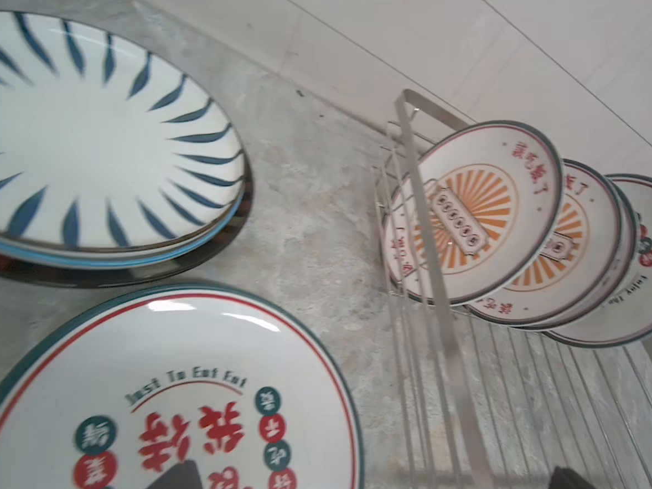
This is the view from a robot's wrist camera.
If the camera had to face away from the white plate at (194, 360), which way would it rotate, left or right? -> right
Is the right half of the image free of the striped plate at (39, 135)? -> yes
